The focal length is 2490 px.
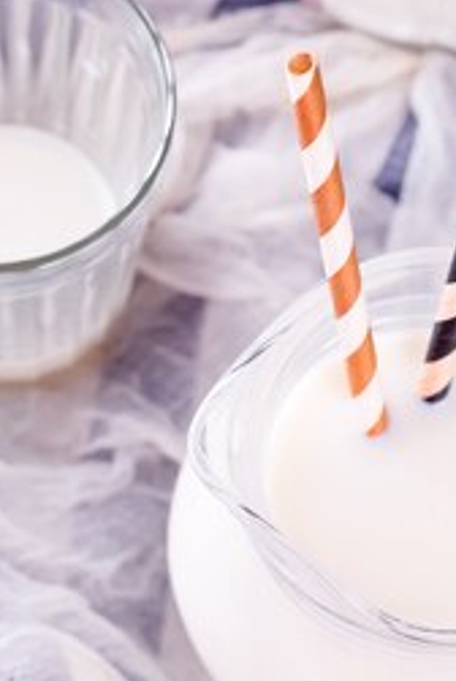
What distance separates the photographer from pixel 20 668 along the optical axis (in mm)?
812

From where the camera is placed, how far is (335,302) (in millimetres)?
717

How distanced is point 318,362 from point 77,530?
0.43ft

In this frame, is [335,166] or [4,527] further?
[4,527]

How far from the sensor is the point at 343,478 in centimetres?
77

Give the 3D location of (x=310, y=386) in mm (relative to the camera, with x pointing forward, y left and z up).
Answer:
(779, -26, -14)

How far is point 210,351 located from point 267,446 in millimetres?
126

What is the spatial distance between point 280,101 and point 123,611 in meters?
0.19

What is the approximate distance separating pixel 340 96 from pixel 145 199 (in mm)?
130

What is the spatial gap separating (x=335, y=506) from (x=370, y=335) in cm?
6

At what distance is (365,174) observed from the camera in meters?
0.91

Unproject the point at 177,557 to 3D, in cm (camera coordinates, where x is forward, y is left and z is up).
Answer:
(81, 2, -7)

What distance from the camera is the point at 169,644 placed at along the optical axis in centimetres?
87

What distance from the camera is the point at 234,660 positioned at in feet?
2.60

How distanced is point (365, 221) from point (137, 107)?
10cm

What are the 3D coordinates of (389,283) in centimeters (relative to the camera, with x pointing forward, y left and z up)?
(78, -5, 2)

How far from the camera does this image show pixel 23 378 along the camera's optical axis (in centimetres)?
89

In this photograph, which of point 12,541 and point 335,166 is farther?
point 12,541

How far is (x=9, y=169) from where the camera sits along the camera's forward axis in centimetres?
88

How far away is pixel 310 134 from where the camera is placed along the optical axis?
663 millimetres

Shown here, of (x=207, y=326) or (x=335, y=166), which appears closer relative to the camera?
(x=335, y=166)
